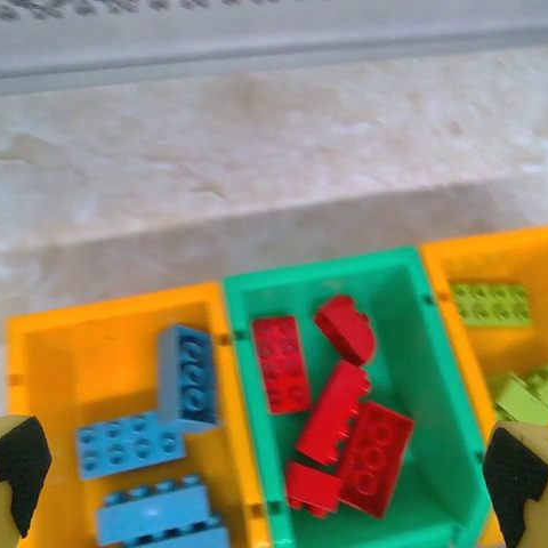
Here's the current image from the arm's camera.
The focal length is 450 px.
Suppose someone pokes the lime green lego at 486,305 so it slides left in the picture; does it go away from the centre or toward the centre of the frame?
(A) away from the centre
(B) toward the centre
(B)
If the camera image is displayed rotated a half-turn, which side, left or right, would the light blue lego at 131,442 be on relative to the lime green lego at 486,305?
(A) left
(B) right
(B)
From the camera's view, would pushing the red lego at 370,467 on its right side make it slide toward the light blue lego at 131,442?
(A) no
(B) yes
(B)
